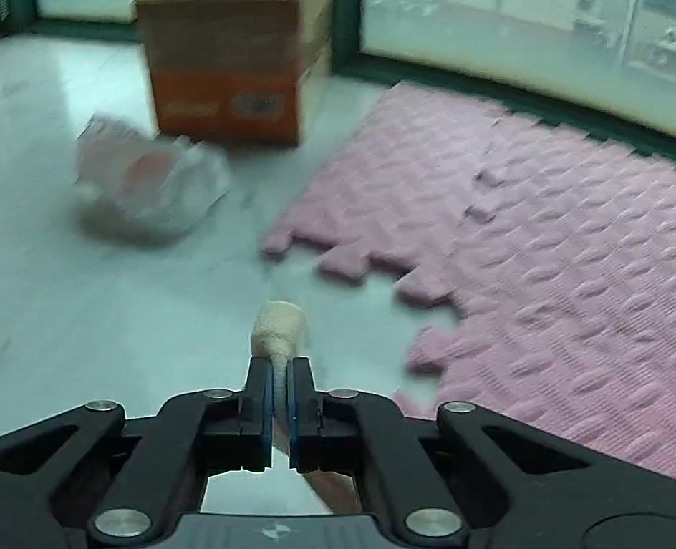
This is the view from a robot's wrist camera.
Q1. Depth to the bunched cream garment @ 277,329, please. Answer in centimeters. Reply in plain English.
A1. Relative to the camera, the bunched cream garment @ 277,329 sits at a depth of 17 cm.

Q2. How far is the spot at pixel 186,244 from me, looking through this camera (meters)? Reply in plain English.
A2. The spot at pixel 186,244 appears at a camera distance of 0.37 m.

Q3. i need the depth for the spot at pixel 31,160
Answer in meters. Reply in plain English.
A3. The spot at pixel 31,160 appears at a camera distance of 0.44 m.

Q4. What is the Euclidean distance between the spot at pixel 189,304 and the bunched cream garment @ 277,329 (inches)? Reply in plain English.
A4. A string stretched from the spot at pixel 189,304 to the bunched cream garment @ 277,329 would measure 7 in.

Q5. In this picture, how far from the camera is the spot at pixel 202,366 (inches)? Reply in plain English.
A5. The z-distance from the camera to the spot at pixel 202,366 is 11 in.

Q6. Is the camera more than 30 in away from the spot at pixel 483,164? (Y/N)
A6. N

